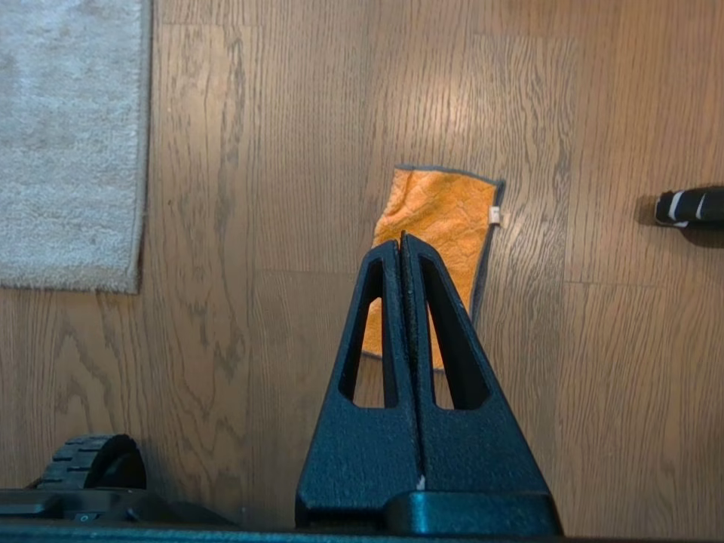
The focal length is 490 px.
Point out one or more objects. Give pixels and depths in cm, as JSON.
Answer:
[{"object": "cloth", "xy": [438, 215], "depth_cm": 57.9}]

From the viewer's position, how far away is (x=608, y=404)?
1.945ft

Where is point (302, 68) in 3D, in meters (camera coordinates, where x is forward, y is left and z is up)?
(0.589, 0.074, 0.247)

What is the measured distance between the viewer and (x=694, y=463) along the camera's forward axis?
0.595m

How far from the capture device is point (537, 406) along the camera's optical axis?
0.594m

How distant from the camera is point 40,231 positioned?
598mm

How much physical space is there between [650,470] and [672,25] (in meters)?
0.541

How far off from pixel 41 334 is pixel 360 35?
1.790 feet

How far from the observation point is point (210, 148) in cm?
59.5

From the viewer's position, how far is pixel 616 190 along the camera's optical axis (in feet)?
1.921

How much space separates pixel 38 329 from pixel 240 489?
32.6 cm

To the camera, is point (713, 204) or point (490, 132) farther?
point (490, 132)

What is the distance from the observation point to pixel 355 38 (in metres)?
0.587

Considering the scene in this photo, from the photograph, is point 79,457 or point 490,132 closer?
point 79,457

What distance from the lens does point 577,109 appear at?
585 millimetres

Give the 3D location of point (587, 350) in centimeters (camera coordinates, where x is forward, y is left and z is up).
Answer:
(59.1, -27.3, -9.5)

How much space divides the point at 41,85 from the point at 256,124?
0.886 ft
